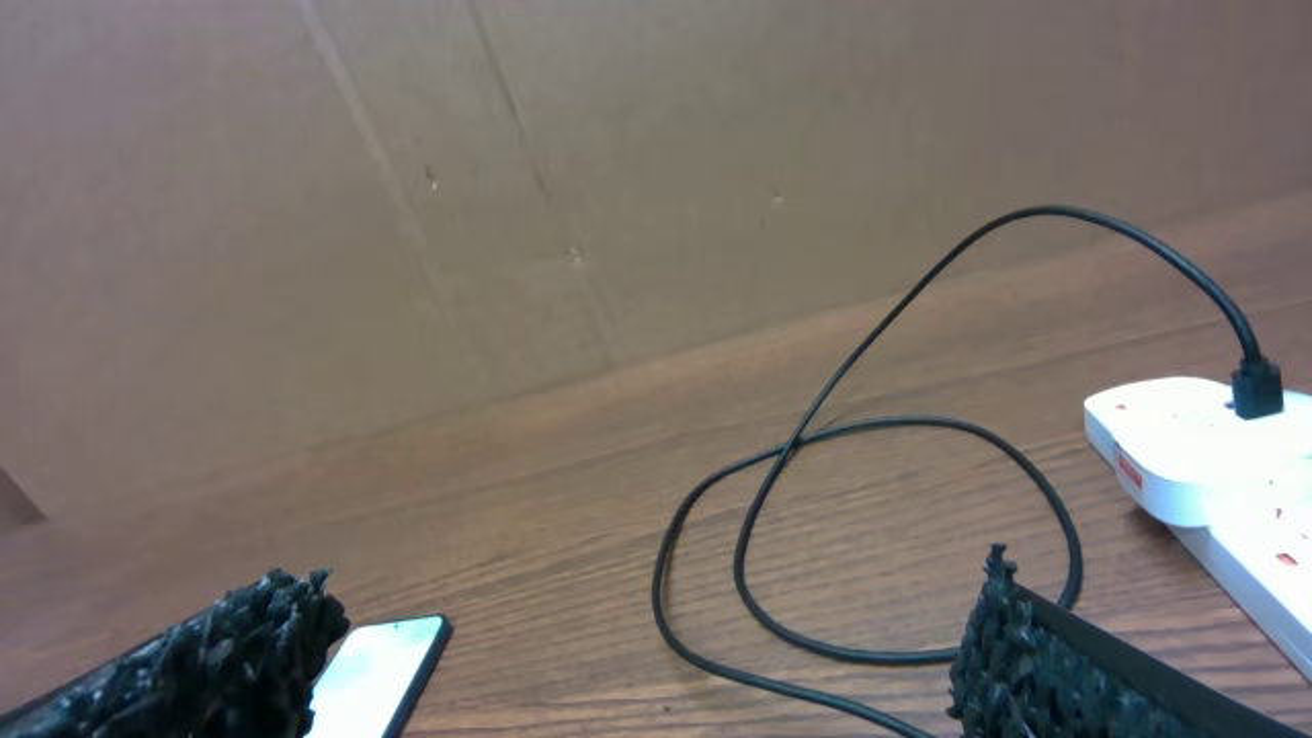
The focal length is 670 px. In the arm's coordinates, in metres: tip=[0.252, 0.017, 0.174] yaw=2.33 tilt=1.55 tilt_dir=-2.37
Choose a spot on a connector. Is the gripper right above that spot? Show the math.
Connector: pixel (1255, 380)
Going straight down, the gripper lands: below the image
Error right in the image ≈ 0.204 m
Error up in the image ≈ 0.155 m
Image right, in the arm's axes = (cos(yaw), sin(yaw)) = (cos(2.33), sin(2.33)) = (-0.688, 0.725)
Image up, in the arm's axes = (-sin(yaw), cos(yaw)) = (-0.725, -0.688)
Move = error right × image right + error up × image up = 0.204 × (-0.688, 0.725) + 0.155 × (-0.725, -0.688) = (-0.253, 0.041) m
Goal = tip + move = (0.252, 0.017) + (-0.253, 0.041) = (-0.001, 0.058) m
Length of the move = √((-0.253)² + 0.041²) = 0.256 m
Lined up (within 0.02 m)? 0.256 ≥ 0.02, so no
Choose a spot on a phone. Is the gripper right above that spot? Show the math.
Phone: pixel (365, 693)
Going straight down, the gripper lands: below the image
Error right in the image ≈ -0.232 m
Error up in the image ≈ 0.179 m
Image right, in the arm's axes = (cos(yaw), sin(yaw)) = (cos(2.33), sin(2.33)) = (-0.688, 0.725)
Image up, in the arm's axes = (-sin(yaw), cos(yaw)) = (-0.725, -0.688)
Move = error right × image right + error up × image up = -0.232 × (-0.688, 0.725) + 0.179 × (-0.725, -0.688) = (0.030, -0.291) m
Goal = tip + move = (0.252, 0.017) + (0.030, -0.291) = (0.282, -0.274) m
Length of the move = √(0.030² + (-0.291)²) = 0.293 m
Lined up (within 0.02 m)? 0.293 ≥ 0.02, so no
